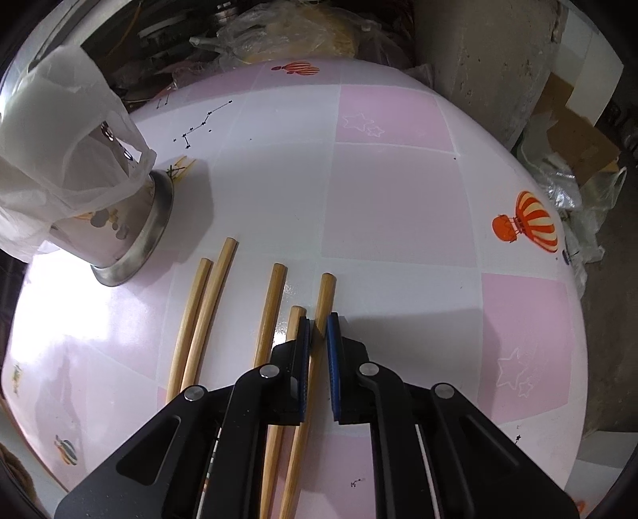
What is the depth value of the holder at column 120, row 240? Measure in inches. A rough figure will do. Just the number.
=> 6
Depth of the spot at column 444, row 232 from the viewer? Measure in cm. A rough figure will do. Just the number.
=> 14
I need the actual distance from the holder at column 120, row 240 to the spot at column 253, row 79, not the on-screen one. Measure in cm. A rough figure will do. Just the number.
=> 23
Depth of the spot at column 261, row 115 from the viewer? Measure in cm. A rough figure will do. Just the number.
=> 20
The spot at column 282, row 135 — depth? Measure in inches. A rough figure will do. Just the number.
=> 7
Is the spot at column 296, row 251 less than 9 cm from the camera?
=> No.
